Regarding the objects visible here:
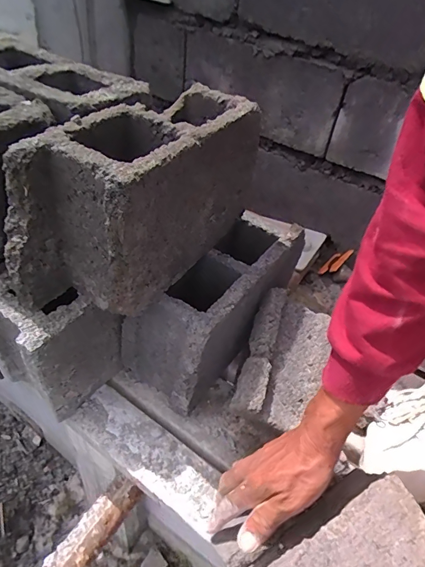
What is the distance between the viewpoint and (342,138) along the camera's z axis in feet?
2.943

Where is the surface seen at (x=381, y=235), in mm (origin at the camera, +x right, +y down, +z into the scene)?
(131, -37, 307)

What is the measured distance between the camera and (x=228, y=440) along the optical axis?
1.899 ft

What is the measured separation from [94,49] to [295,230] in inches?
40.82

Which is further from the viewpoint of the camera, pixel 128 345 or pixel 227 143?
pixel 128 345

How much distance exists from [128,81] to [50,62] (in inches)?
4.96

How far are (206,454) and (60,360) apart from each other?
244 mm

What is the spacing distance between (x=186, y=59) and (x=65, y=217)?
2.881ft

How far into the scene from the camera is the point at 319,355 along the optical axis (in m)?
0.584

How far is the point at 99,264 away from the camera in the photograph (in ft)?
1.397

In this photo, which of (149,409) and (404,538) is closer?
(404,538)

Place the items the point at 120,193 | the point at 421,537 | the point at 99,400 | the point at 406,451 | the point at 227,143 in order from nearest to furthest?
the point at 120,193 < the point at 421,537 < the point at 227,143 < the point at 406,451 < the point at 99,400

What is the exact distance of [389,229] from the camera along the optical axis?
0.302 metres

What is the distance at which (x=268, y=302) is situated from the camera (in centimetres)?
57.5

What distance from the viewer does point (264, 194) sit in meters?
1.046

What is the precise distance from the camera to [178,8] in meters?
1.032

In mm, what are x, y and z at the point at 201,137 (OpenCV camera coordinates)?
(-11, -153, 414)

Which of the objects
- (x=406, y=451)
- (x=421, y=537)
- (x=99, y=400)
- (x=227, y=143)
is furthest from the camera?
(x=99, y=400)

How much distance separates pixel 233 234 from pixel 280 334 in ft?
0.598

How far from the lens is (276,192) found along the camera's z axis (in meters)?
1.039

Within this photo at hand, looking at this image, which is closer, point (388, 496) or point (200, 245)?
point (388, 496)

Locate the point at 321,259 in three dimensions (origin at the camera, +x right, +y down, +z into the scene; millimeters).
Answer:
(284, -63, 1031)

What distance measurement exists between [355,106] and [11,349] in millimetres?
810
